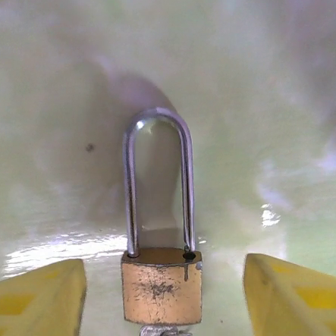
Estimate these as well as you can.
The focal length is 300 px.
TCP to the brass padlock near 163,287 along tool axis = 0.006 metres
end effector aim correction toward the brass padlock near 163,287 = left 0.000 metres, then down 0.015 metres
